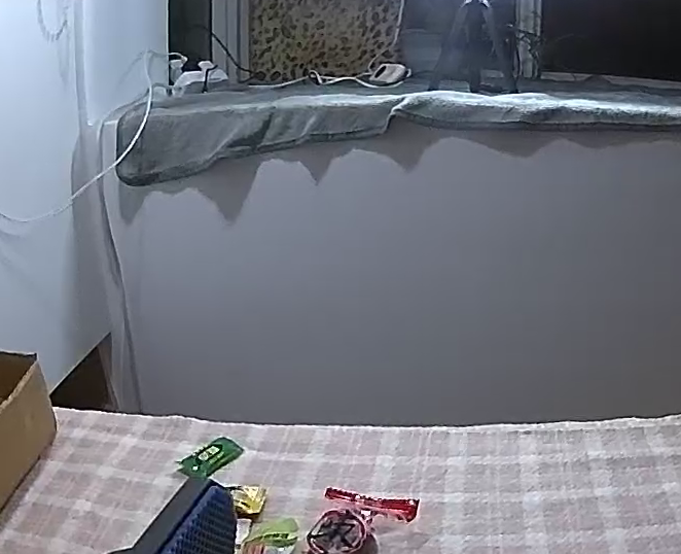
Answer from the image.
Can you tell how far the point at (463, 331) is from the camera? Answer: 33.6 inches.
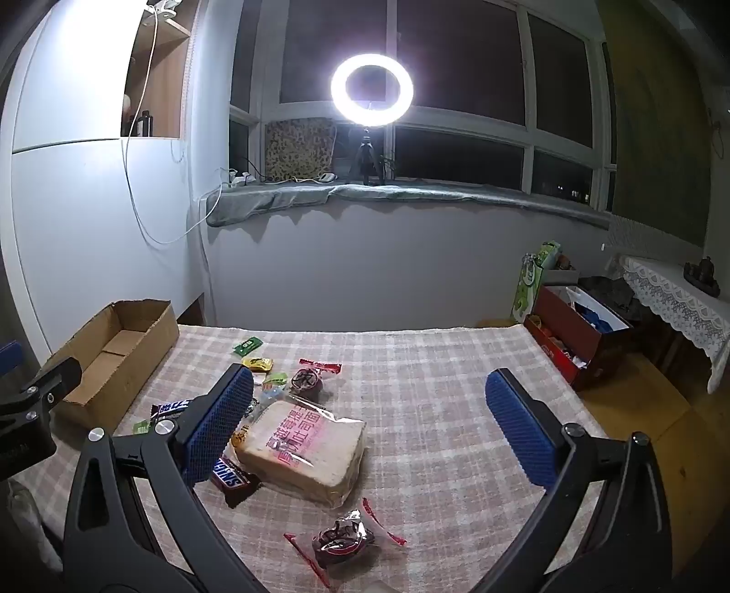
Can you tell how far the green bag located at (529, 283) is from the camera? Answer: 32.6 inches.
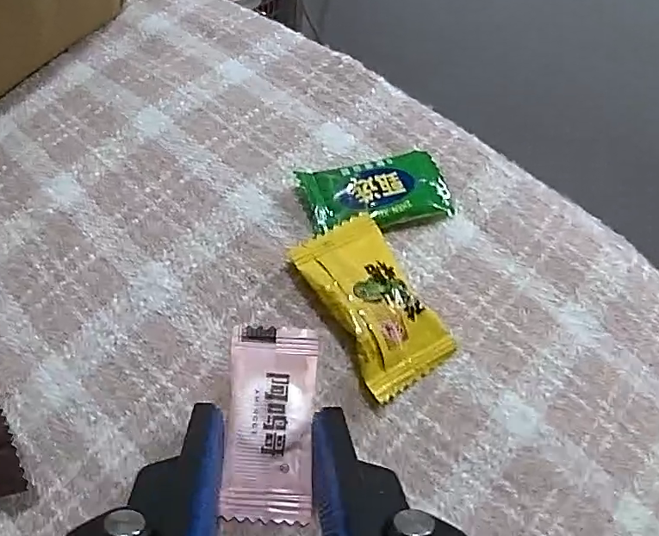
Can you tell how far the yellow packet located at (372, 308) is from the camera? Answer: 5.2 inches.
